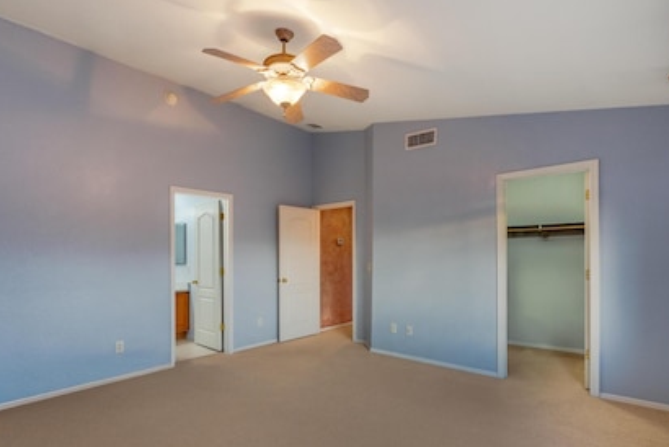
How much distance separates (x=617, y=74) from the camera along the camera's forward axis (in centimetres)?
309

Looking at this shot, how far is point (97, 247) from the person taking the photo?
3696mm

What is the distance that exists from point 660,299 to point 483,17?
2633 mm

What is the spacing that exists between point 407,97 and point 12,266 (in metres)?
3.84

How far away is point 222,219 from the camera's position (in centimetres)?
505

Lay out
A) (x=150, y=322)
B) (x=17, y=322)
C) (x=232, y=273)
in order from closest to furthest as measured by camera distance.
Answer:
(x=17, y=322), (x=150, y=322), (x=232, y=273)

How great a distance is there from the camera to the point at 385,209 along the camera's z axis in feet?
16.3

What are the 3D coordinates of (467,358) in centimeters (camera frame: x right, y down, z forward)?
(145, 149, 417)

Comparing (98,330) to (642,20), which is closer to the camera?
(642,20)

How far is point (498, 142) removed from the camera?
13.7ft

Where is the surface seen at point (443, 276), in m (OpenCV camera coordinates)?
(1.23, 0.63, 4.45)

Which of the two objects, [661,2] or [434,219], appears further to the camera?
[434,219]

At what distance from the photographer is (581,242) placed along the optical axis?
491 cm

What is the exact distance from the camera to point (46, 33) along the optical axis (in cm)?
345

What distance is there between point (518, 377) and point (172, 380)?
3476 mm

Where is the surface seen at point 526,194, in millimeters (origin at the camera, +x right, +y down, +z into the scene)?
(2545, -338, 5353)

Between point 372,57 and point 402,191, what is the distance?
1.87 metres

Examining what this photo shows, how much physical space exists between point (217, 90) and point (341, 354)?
341 centimetres

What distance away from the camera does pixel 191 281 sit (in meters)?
5.63

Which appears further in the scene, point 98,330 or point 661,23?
point 98,330

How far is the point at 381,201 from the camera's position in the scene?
502 cm

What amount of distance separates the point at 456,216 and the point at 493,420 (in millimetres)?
2196

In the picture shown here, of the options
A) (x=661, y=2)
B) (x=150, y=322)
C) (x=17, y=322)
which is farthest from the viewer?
(x=150, y=322)
